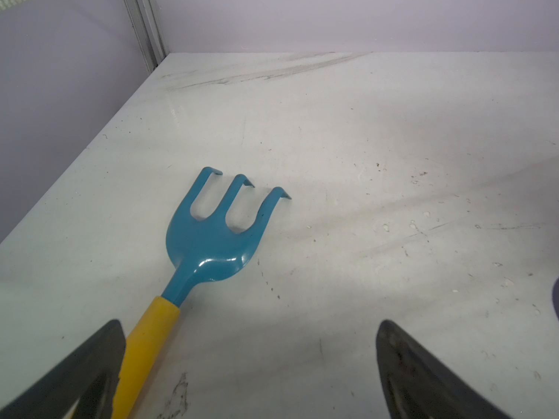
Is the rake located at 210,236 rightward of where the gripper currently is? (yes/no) no
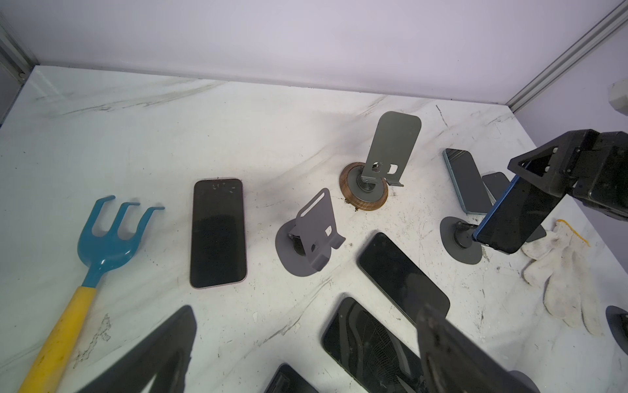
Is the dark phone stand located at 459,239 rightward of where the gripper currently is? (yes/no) yes
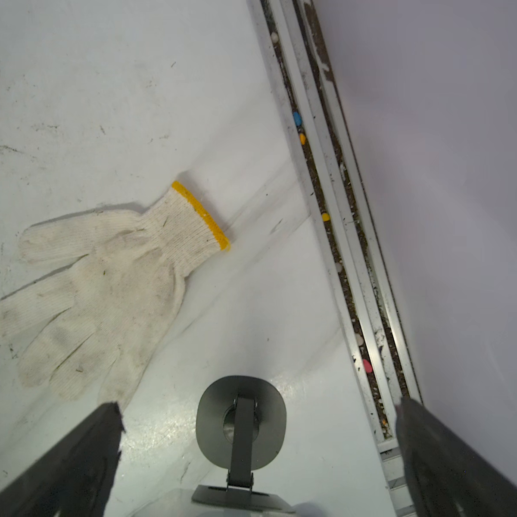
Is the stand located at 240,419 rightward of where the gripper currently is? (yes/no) no
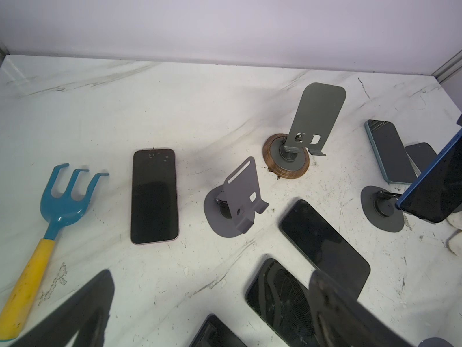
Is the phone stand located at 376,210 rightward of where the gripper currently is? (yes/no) yes
